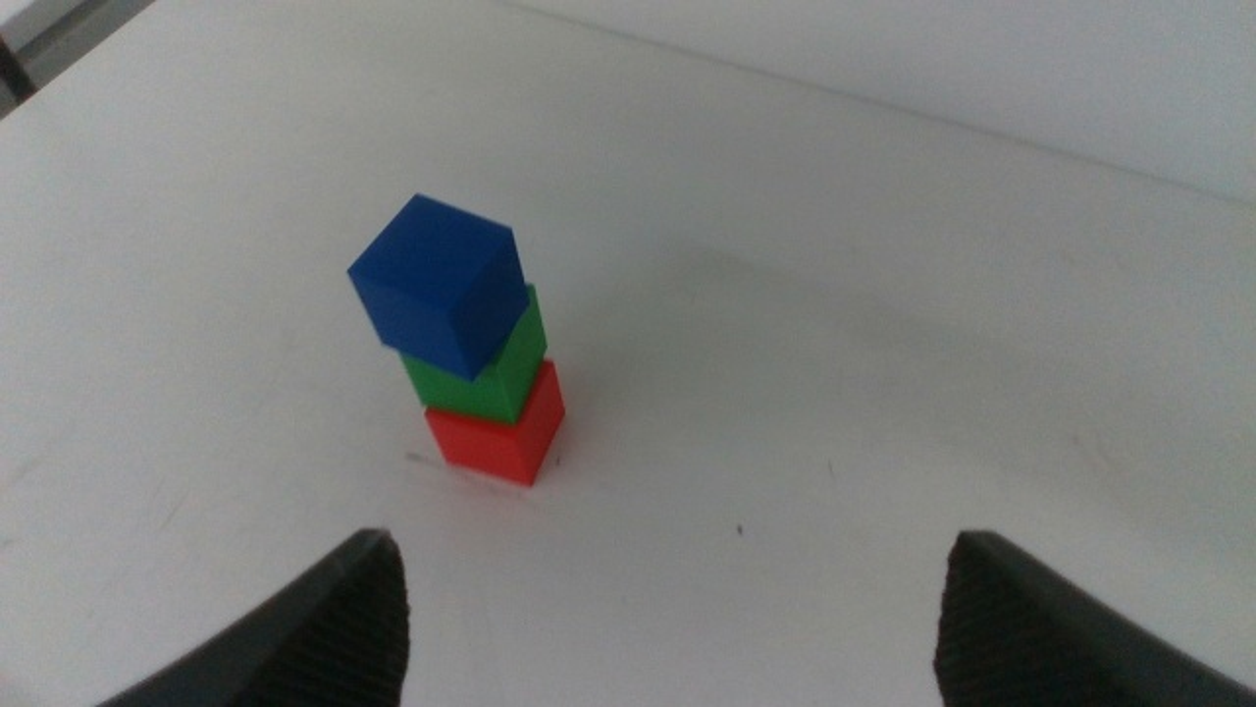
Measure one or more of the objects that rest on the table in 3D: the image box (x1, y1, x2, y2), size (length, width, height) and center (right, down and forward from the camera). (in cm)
- red cube: [426, 359, 565, 487], [6.7, 4.1, 4.9], [-6.0, 4.6, 45.4] cm

